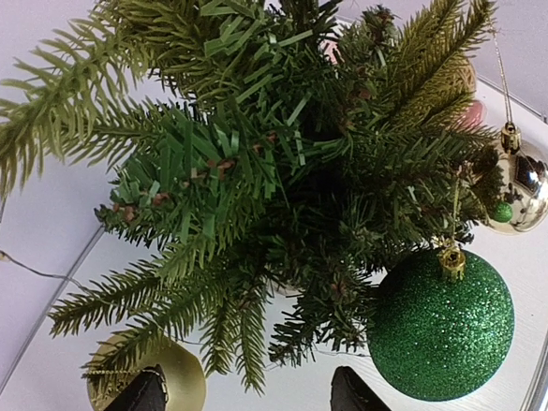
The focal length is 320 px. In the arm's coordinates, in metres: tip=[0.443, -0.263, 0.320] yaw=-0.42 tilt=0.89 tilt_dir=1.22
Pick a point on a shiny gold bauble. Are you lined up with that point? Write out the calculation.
Shiny gold bauble: at (183, 370)
Spot straight below the gripper: (259, 377)
Gap right in the image: about -0.034 m
Gap up in the image: about 0.001 m
Image right, in the arm's axes = (cos(yaw), sin(yaw)) = (cos(-0.42), sin(-0.42)) = (0.913, -0.408)
Image up, in the arm's axes = (-sin(yaw), cos(yaw)) = (0.408, 0.913)
Move = gap right * image right + gap up * image up = -0.034 * (0.913, -0.408) + 0.001 * (0.408, 0.913) = (-0.031, 0.015) m
Target = tip + move = (0.443, -0.263) + (-0.031, 0.015) = (0.412, -0.248) m
Distance to move = sqrt((-0.031)^2 + 0.015^2) = 0.034 m
Lined up (within 0.02 m)? 0.034 >= 0.02, so no
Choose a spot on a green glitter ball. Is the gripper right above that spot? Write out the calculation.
Green glitter ball: at (439, 334)
Spot straight below the gripper: (259, 377)
Gap right in the image: about 0.074 m
Gap up in the image: about 0.011 m
Image right, in the arm's axes = (cos(yaw), sin(yaw)) = (cos(-0.42), sin(-0.42)) = (0.913, -0.408)
Image up, in the arm's axes = (-sin(yaw), cos(yaw)) = (0.408, 0.913)
Move = gap right * image right + gap up * image up = 0.074 * (0.913, -0.408) + 0.011 * (0.408, 0.913) = (0.072, -0.020) m
Target = tip + move = (0.443, -0.263) + (0.072, -0.020) = (0.515, -0.283) m
Distance to move = sqrt(0.072^2 + (-0.020)^2) = 0.075 m
Lined up (within 0.02 m)? 0.075 >= 0.02, so no
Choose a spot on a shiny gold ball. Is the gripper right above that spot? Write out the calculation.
Shiny gold ball: at (528, 189)
Spot straight below the gripper: (259, 377)
Gap right in the image: about 0.152 m
Gap up in the image: about 0.078 m
Image right, in the arm's axes = (cos(yaw), sin(yaw)) = (cos(-0.42), sin(-0.42)) = (0.913, -0.408)
Image up, in the arm's axes = (-sin(yaw), cos(yaw)) = (0.408, 0.913)
Move = gap right * image right + gap up * image up = 0.152 * (0.913, -0.408) + 0.078 * (0.408, 0.913) = (0.171, 0.009) m
Target = tip + move = (0.443, -0.263) + (0.171, 0.009) = (0.614, -0.254) m
Distance to move = sqrt(0.171^2 + 0.009^2) = 0.171 m
Lined up (within 0.02 m)? 0.171 >= 0.02, so no
